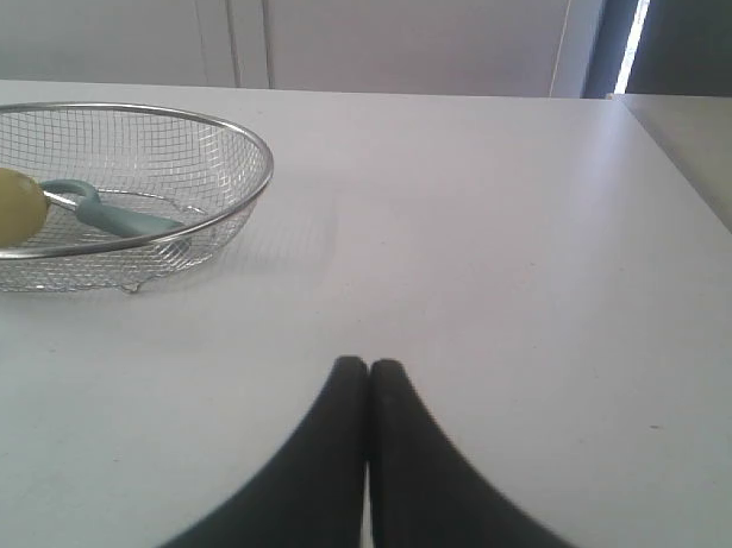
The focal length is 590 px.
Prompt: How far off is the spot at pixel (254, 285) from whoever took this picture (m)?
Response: 0.408 m

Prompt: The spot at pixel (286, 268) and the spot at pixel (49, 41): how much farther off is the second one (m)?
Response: 0.535 m

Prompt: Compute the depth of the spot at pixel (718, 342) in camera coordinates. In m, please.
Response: 0.356 m

